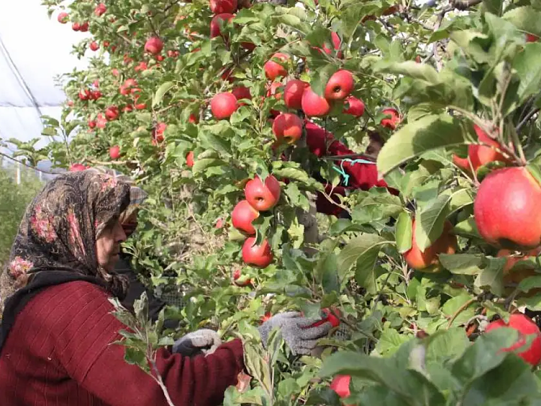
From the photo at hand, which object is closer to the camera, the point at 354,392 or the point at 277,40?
the point at 354,392

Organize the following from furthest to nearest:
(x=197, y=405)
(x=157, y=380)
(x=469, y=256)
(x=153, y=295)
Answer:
(x=153, y=295) → (x=197, y=405) → (x=157, y=380) → (x=469, y=256)

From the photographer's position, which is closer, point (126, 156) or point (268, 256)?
point (268, 256)

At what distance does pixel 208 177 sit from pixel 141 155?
113cm

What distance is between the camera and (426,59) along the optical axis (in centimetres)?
119

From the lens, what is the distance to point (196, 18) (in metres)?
2.19

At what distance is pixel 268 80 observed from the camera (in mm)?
1798

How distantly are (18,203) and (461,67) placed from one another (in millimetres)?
11915

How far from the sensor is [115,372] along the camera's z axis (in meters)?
1.28

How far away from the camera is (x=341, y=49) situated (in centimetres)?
142

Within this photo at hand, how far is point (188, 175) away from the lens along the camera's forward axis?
7.30 feet

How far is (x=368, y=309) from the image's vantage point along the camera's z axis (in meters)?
1.31

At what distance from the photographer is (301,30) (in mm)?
1354

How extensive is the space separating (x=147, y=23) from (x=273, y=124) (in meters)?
1.69

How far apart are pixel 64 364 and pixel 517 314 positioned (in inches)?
41.8

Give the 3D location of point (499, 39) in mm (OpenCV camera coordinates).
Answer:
(238, -170, 537)

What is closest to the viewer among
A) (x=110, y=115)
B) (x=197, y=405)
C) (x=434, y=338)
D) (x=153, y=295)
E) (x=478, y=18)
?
(x=434, y=338)

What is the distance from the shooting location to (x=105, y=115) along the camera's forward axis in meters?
4.45

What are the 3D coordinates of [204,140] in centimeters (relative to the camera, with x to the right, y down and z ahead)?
(-18, -17, 145)

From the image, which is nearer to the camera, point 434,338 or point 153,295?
point 434,338

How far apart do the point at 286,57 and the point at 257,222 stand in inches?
23.2

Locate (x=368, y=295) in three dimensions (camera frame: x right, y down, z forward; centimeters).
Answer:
(27, 25, 141)

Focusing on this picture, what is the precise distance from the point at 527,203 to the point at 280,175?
1.03m
